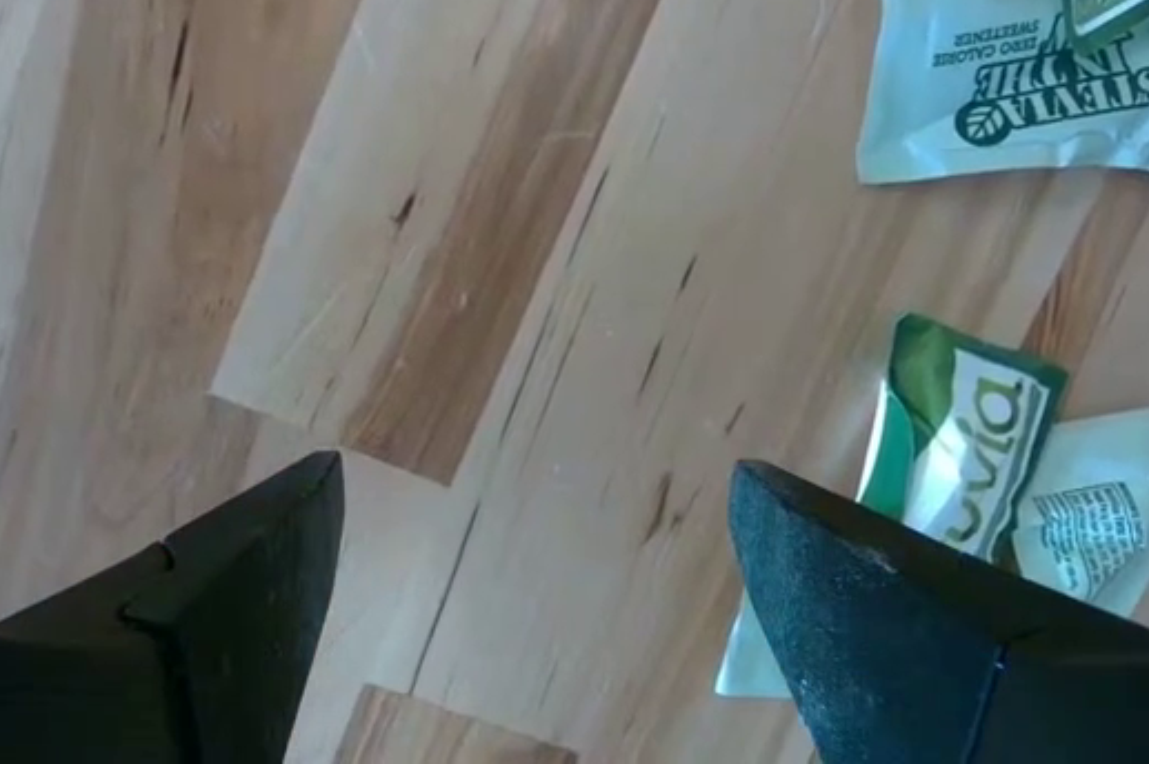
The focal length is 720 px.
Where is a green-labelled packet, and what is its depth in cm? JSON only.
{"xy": [970, 398], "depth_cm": 12.6}
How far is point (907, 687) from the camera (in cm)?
7.2
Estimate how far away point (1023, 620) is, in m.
0.061
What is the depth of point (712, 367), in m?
0.128
